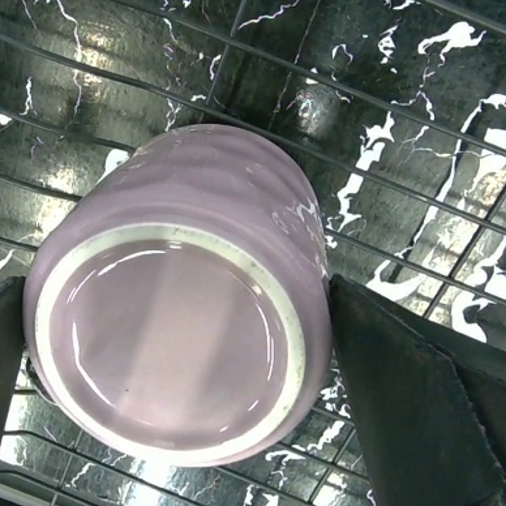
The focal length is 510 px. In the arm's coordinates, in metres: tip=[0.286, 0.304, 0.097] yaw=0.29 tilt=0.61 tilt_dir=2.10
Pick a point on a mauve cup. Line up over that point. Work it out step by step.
Mauve cup: pixel (176, 312)
Where the gripper would land: (177, 289)
Error right in the image: about 0.003 m
Error up in the image: about 0.004 m
Image right, in the arm's axes = (cos(yaw), sin(yaw)) = (cos(0.29), sin(0.29)) = (0.958, 0.286)
Image up, in the arm's axes = (-sin(yaw), cos(yaw)) = (-0.286, 0.958)
Move = error right * image right + error up * image up = 0.003 * (0.958, 0.286) + 0.004 * (-0.286, 0.958) = (0.002, 0.005) m
New position = tip + move = (0.286, 0.304) + (0.002, 0.005) = (0.288, 0.309) m
Length of the move = sqrt(0.002^2 + 0.005^2) = 0.005 m
Lined up already (within 0.02 m)? 0.005 < 0.02, so yes
